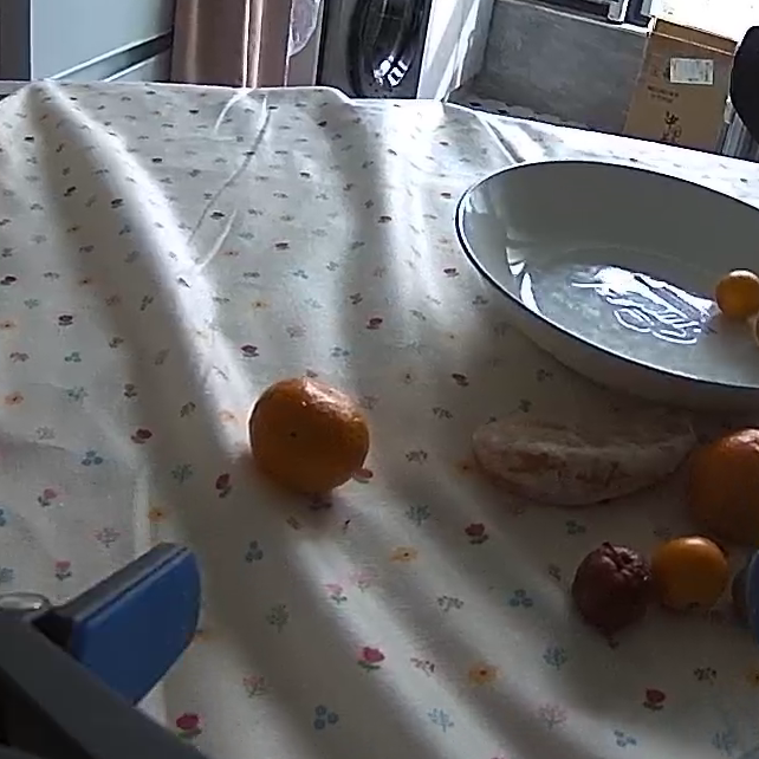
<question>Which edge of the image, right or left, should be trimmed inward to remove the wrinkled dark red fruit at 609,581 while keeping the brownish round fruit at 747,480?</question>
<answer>left</answer>
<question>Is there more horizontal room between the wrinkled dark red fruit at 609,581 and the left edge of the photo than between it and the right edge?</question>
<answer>yes</answer>
